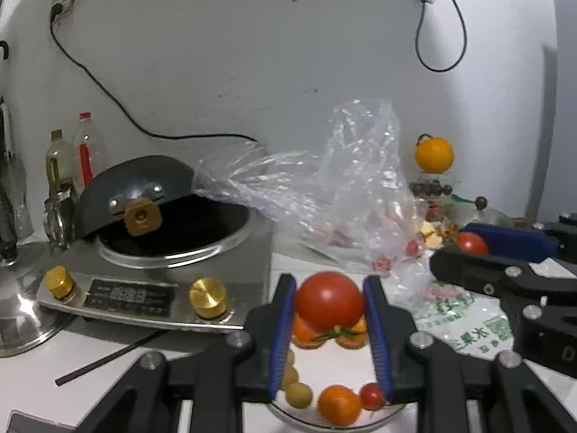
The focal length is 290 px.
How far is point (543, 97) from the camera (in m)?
0.809
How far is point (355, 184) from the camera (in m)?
0.437
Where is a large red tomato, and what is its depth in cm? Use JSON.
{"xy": [327, 300], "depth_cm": 10.7}
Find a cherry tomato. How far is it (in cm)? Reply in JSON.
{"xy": [468, 241], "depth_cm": 14.3}
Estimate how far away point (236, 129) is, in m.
0.657
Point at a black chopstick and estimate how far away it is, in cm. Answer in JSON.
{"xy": [106, 358], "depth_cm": 24.8}
